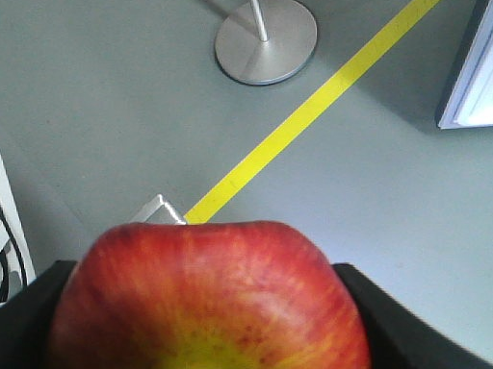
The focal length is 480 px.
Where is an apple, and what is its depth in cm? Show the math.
Position in the image: (208, 323)
Opposite edges: (52, 322), (361, 322)
Size in pixels = 361 - 52 = 309 px
Physical size ~ 6.1 cm
Depth = focal length * physical size / size in pixels = 480 * 6.1 / 309 = 9.5 cm
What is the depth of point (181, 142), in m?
1.26
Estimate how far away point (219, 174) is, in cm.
120.0
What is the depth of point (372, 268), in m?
1.03
